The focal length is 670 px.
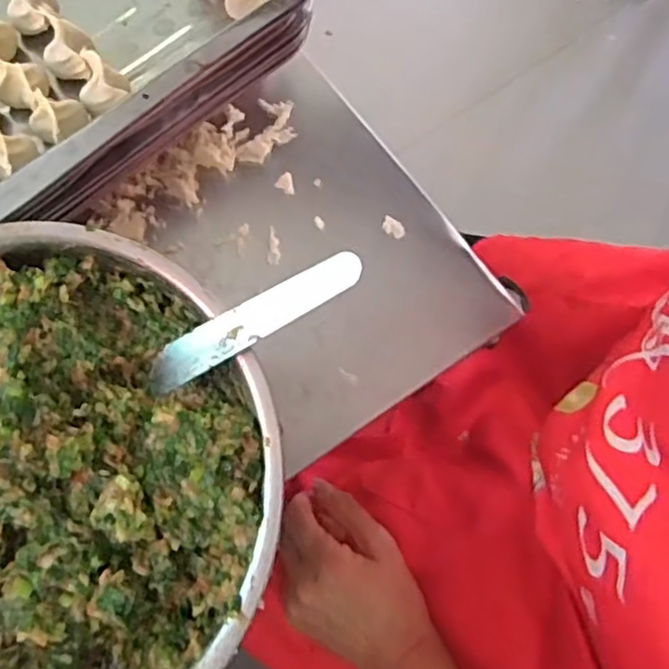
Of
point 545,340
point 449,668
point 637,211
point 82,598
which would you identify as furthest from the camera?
point 637,211

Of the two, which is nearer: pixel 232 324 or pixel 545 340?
pixel 232 324

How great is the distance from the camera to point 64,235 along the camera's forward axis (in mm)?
312

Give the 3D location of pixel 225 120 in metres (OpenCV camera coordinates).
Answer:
(-0.075, -0.145, 0.431)

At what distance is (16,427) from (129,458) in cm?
5.4

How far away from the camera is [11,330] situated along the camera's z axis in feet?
0.99

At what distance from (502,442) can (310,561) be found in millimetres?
194

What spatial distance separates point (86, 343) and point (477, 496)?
1.026 ft

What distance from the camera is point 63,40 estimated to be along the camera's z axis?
1.134 feet

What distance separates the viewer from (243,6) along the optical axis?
37.1cm

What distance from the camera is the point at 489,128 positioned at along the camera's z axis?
1525 mm

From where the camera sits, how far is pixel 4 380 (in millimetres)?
288

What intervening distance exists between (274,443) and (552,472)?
13.5cm

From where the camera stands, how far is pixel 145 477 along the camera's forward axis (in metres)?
0.30

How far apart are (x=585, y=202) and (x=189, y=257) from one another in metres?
1.34

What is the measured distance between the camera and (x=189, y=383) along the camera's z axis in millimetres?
321

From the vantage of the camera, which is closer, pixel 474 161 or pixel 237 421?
pixel 237 421

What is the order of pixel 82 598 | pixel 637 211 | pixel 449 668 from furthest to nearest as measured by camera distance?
pixel 637 211 > pixel 449 668 > pixel 82 598

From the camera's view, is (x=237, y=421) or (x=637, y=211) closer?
(x=237, y=421)

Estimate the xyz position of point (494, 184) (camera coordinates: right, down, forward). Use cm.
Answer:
(34.2, -35.0, 158.0)

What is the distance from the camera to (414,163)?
155.9 cm

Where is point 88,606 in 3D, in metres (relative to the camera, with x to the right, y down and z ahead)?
(-0.111, 0.118, 0.296)

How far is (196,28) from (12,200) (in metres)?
0.16
